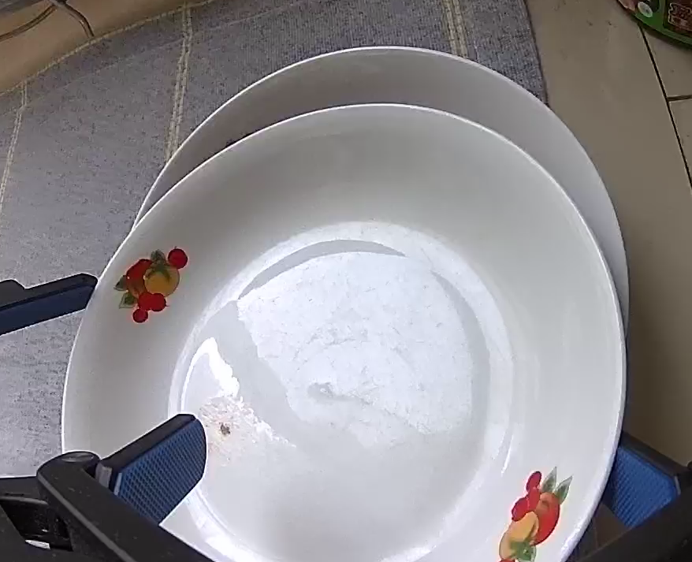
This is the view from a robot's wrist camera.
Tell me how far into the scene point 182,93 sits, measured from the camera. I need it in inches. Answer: About 11.3 in.
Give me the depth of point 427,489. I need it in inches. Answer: About 5.5 in.
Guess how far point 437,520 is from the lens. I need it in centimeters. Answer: About 13.5 cm.
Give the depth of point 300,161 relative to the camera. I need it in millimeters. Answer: About 175 mm.
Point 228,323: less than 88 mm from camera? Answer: No.
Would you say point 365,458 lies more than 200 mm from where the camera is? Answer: No.
